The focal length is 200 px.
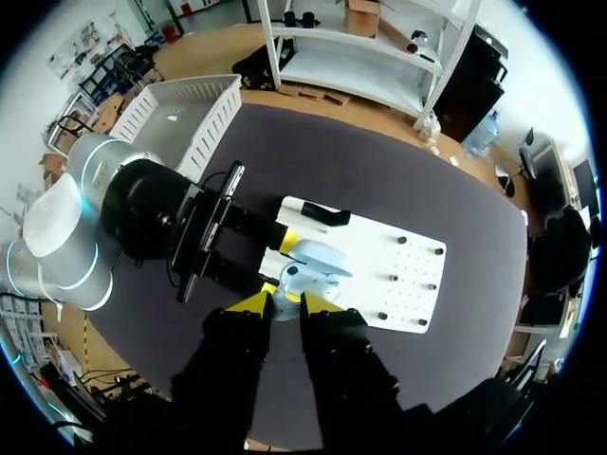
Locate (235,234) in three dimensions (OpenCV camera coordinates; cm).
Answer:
(-9.0, 2.2, 31.3)

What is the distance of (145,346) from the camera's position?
263mm

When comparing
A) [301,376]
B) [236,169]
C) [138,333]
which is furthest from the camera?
[138,333]

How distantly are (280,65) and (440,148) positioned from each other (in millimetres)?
1386

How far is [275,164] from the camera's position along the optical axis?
34.2cm

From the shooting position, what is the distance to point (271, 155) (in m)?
0.35

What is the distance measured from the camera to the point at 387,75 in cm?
116.7

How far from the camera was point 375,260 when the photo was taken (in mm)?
281

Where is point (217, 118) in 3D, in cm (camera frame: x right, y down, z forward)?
(-13.9, -19.3, 32.2)

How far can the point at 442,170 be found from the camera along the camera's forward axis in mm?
319

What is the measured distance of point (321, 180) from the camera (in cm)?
32.8

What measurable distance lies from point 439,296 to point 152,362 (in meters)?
0.56

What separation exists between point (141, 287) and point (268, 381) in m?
0.29

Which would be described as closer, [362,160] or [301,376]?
[301,376]

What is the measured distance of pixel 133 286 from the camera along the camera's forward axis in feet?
0.97

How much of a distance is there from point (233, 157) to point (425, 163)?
37.6cm

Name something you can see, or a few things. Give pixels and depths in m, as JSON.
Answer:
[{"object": "case", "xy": [312, 261], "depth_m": 0.133}]

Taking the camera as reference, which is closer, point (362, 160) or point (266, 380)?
point (266, 380)
